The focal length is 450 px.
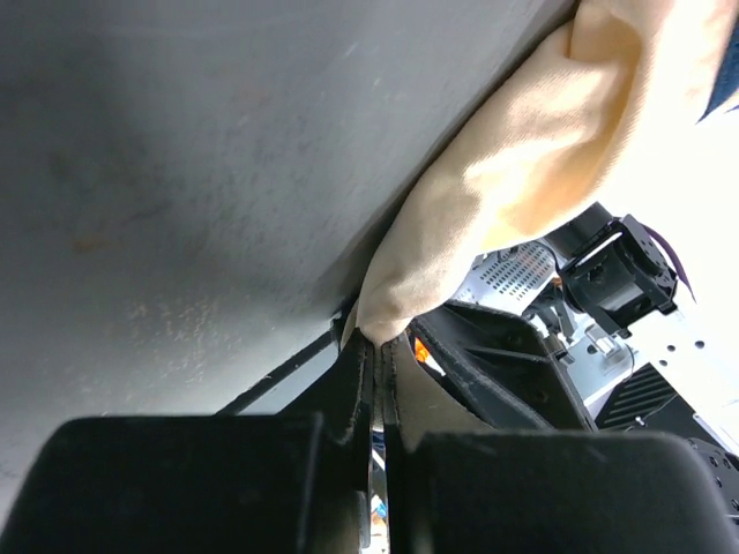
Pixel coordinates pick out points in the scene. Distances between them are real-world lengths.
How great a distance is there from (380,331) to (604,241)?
1.208 feet

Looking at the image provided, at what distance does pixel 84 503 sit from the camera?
0.031 m

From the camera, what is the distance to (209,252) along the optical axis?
6.2cm

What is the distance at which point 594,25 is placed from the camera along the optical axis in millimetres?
78

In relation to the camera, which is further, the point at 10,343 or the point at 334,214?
the point at 334,214

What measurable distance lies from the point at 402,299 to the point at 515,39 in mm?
67

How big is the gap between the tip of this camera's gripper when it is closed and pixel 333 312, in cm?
4.2

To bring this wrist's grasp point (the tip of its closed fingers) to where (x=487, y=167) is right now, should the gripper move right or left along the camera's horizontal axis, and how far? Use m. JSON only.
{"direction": "right", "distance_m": 0.023}

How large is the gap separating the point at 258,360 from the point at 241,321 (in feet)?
0.197

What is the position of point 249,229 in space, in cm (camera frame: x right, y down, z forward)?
(-1.8, -0.7, 6.5)

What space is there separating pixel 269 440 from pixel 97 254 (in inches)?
1.06

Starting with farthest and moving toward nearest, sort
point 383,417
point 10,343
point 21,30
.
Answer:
point 383,417, point 10,343, point 21,30

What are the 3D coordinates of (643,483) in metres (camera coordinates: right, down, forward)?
(0.019, 0.014, 0.031)

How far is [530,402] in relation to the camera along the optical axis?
0.632 ft

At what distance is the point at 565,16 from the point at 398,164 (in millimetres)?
41

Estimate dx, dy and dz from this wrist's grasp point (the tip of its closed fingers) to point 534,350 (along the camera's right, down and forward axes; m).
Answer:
(0.070, 0.013, 0.053)

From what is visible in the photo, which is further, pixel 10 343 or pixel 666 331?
pixel 666 331

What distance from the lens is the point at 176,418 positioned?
0.113 ft

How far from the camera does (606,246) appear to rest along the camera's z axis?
0.420 m

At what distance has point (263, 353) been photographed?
0.156m

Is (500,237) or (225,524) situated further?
(500,237)

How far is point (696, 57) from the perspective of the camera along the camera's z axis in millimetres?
78

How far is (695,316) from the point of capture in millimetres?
405

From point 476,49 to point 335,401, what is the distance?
0.211 feet

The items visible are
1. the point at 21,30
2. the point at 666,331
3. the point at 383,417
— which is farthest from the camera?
the point at 666,331

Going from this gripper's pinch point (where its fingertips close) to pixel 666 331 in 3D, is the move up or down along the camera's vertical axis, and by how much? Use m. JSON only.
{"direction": "down", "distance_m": 0.030}

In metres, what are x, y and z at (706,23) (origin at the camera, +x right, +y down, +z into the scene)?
(0.055, -0.042, 0.075)
